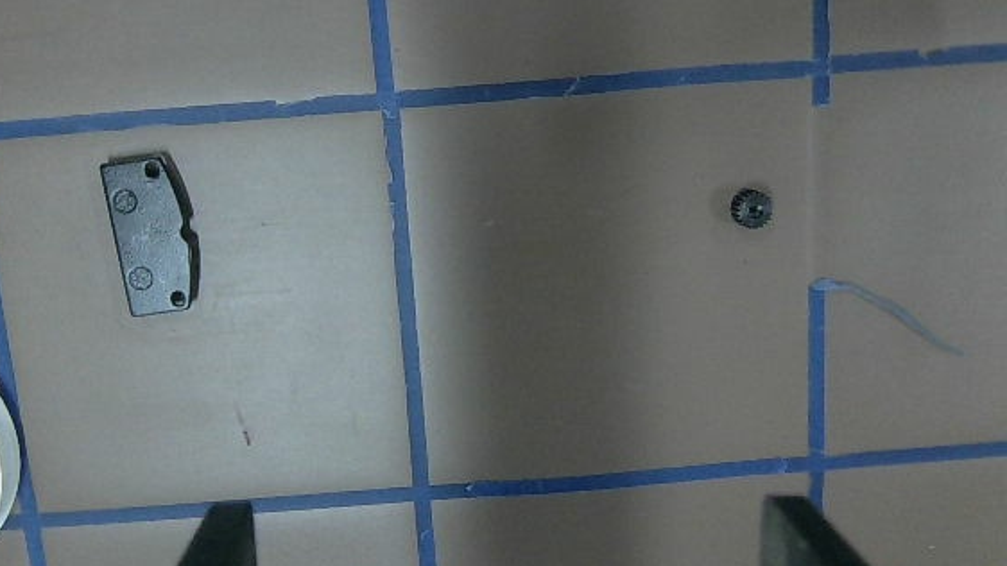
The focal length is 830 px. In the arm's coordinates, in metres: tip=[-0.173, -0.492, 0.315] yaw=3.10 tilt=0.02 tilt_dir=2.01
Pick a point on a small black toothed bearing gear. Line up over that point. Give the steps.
Small black toothed bearing gear: at (749, 206)
Going straight down, the gripper lands at: (457, 243)
Gap right in the picture ~ 0.165 m
Gap up in the picture ~ 0.018 m
Picture right, in the arm's axes = (cos(yaw), sin(yaw)) = (cos(3.10), sin(3.10)) = (-0.999, 0.042)
Picture up, in the arm's axes = (-sin(yaw), cos(yaw)) = (-0.042, -0.999)
Move = gap right * picture right + gap up * picture up = 0.165 * (-0.999, 0.042) + 0.018 * (-0.042, -0.999) = (-0.166, -0.011) m
Goal = tip + move = (-0.173, -0.492) + (-0.166, -0.011) = (-0.339, -0.503) m
Distance to move = sqrt((-0.166)**2 + (-0.011)**2) = 0.166 m
Already lined up (within 0.02 m)? 0.166 >= 0.02, so no
